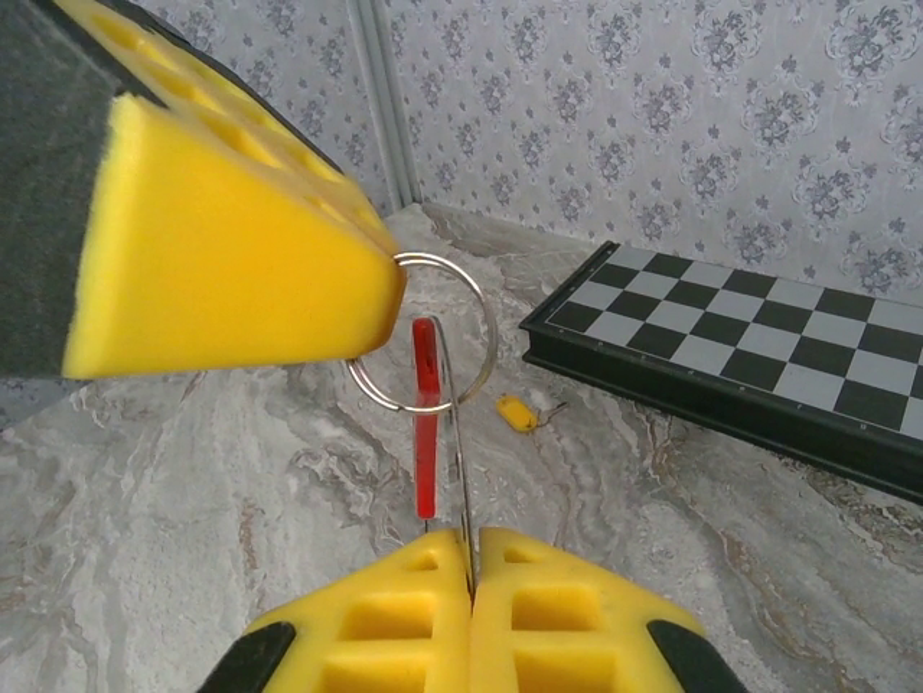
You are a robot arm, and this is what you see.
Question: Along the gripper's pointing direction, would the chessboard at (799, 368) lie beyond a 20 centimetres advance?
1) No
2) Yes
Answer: 2)

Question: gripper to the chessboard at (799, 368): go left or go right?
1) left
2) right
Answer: 2)

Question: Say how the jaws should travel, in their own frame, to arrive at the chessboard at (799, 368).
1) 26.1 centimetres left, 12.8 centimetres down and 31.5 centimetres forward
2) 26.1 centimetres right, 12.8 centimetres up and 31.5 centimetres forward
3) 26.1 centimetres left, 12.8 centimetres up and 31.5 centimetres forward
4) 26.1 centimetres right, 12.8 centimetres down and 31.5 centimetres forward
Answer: 4)

